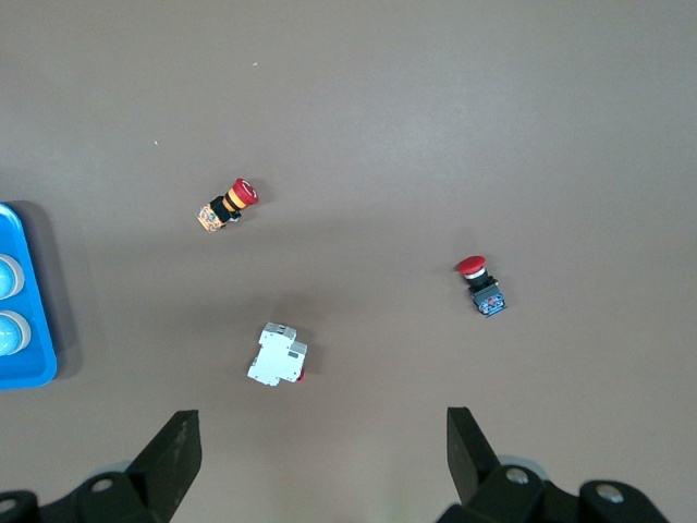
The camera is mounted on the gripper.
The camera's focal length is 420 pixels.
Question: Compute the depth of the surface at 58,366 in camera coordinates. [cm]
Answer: approx. 62.6 centimetres

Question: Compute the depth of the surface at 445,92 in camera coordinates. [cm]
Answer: approx. 53.7 centimetres

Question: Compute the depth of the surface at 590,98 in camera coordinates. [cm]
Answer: approx. 53.5 centimetres

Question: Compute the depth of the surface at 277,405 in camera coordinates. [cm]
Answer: approx. 63.2 centimetres

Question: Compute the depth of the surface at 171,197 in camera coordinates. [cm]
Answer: approx. 57.2 centimetres

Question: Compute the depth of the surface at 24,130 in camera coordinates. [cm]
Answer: approx. 55.7 centimetres

